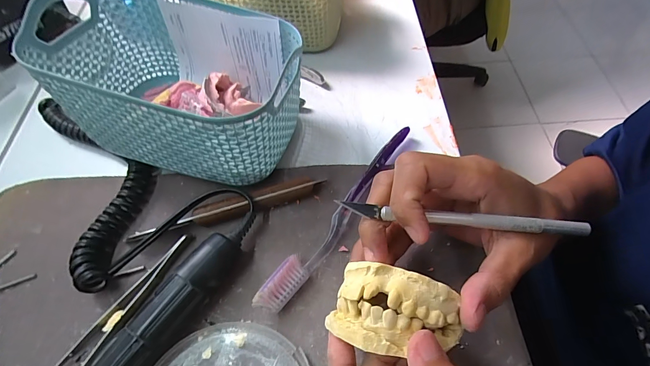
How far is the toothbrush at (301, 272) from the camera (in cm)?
25.4
